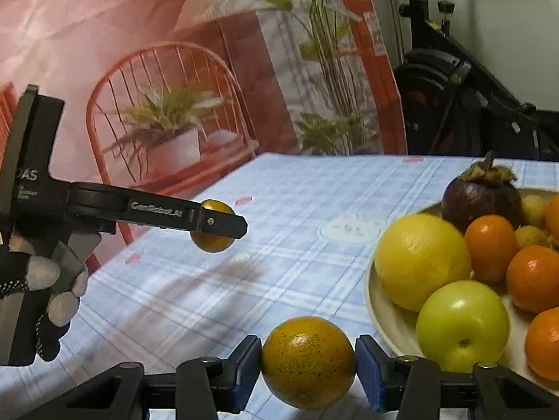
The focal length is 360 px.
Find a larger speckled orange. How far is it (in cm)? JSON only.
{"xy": [307, 361], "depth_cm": 12.5}
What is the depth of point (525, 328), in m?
0.172
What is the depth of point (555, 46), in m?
0.788
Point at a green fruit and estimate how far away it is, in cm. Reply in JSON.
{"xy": [463, 324], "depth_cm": 14.7}
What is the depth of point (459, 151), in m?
1.078
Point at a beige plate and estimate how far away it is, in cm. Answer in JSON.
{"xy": [404, 320], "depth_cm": 20.4}
